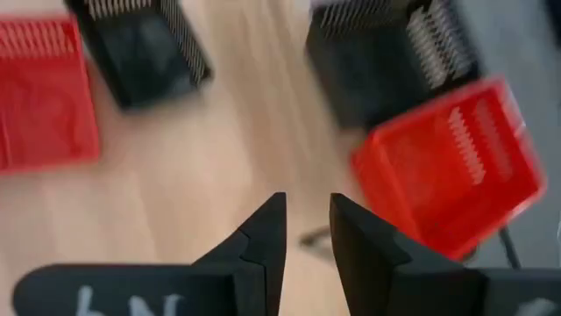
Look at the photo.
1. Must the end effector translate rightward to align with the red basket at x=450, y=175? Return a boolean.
True
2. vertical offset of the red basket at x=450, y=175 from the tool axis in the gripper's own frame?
Down by 74 millimeters.
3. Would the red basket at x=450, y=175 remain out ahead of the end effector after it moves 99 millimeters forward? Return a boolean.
True
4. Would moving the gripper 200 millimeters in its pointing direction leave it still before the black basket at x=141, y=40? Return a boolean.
True
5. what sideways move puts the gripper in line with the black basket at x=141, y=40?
Left by 193 millimeters.
